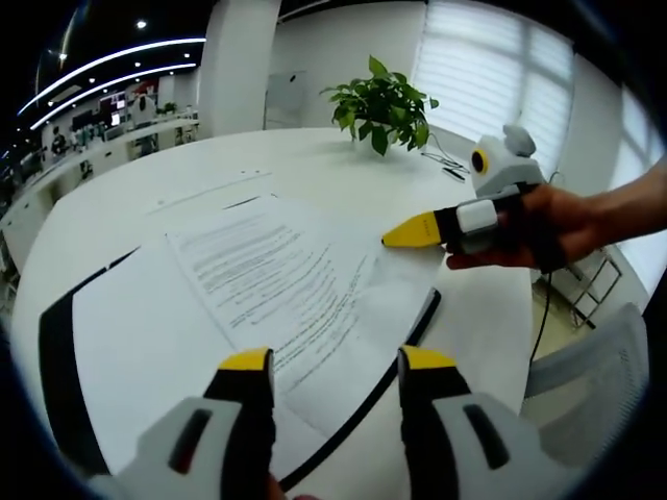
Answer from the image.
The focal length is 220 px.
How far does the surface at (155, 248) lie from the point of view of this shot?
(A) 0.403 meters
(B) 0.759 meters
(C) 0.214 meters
(C)
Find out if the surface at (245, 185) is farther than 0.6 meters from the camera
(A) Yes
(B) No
(B)
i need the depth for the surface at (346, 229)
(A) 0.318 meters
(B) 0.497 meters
(A)
